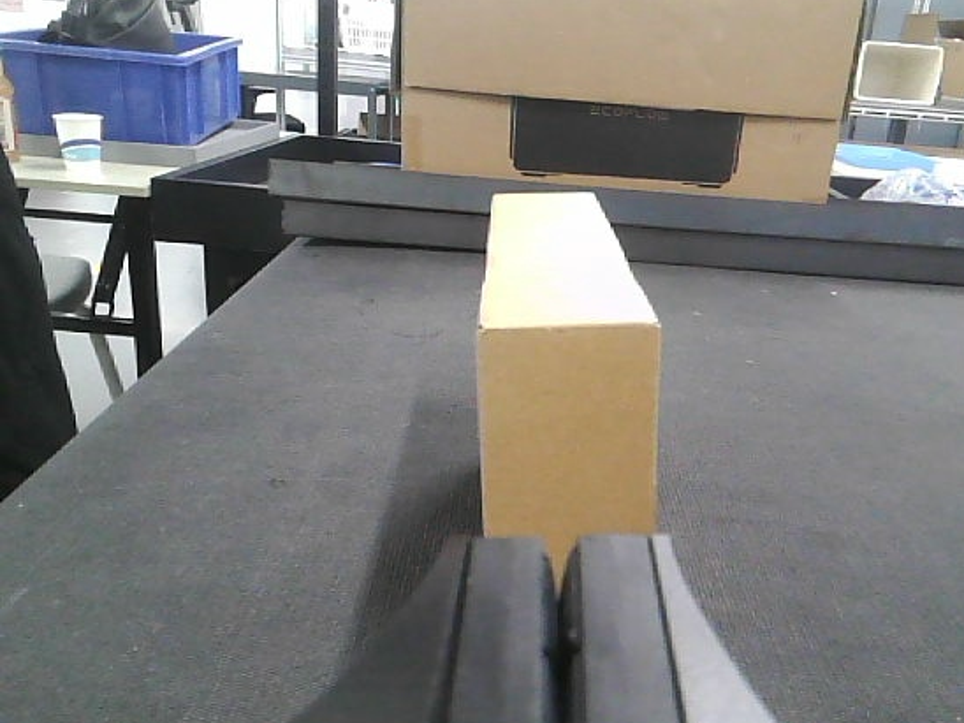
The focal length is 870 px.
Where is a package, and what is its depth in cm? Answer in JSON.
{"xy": [567, 384], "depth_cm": 25.2}
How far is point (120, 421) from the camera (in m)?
0.520
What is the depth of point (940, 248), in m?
0.962
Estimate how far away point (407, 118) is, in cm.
91.3
